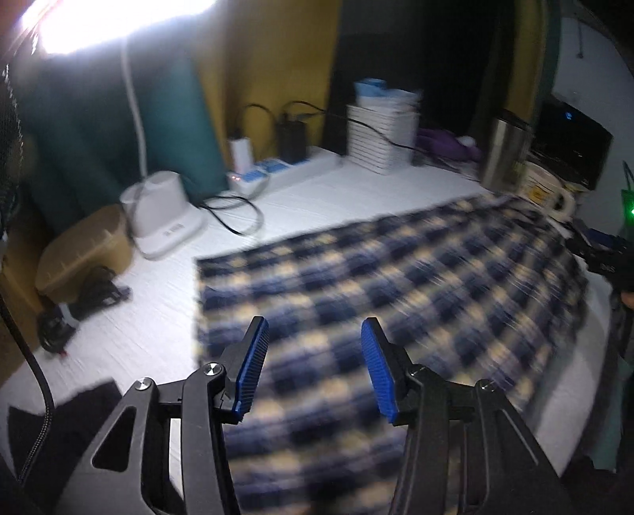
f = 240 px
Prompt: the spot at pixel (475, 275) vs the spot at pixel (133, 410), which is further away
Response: I think the spot at pixel (475, 275).

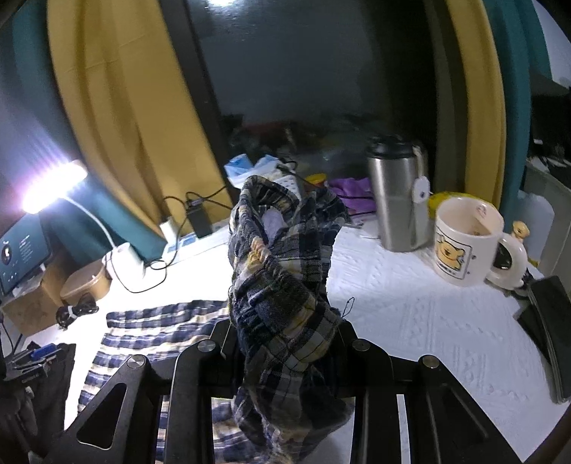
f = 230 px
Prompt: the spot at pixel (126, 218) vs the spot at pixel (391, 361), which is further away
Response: I think the spot at pixel (126, 218).

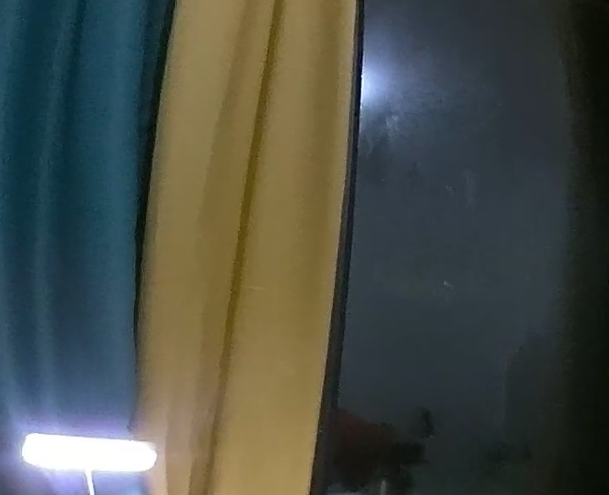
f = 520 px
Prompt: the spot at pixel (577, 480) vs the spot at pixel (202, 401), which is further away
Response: I think the spot at pixel (577, 480).

